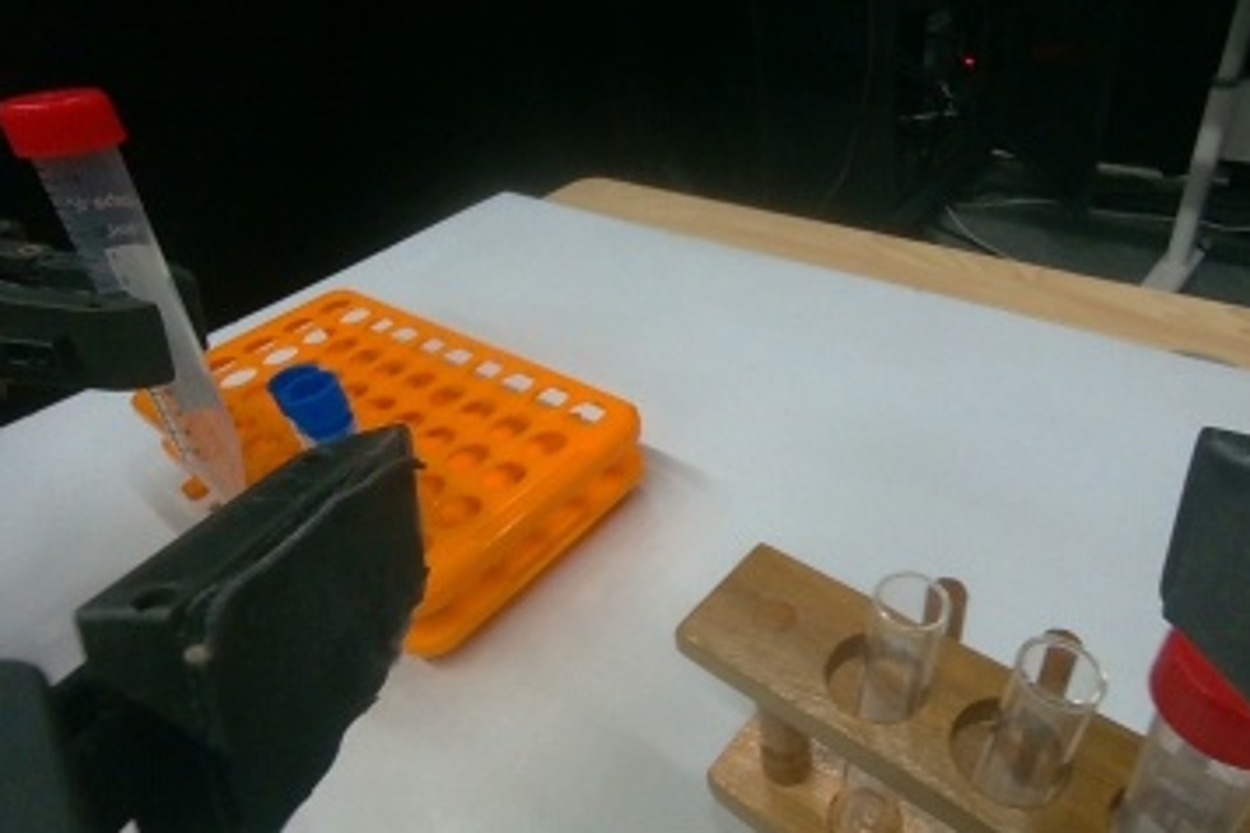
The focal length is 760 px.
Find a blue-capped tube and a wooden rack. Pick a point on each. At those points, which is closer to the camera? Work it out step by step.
Blue-capped tube: at (309, 404), depth ≈ 21.6 cm
Wooden rack: at (796, 652), depth ≈ 17.3 cm
Depths: 17.3 < 21.6
Answer: wooden rack
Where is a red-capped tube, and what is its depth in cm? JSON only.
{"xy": [1199, 729], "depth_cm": 10.9}
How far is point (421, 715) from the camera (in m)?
0.269
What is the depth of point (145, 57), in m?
0.915
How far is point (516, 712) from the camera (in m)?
0.265
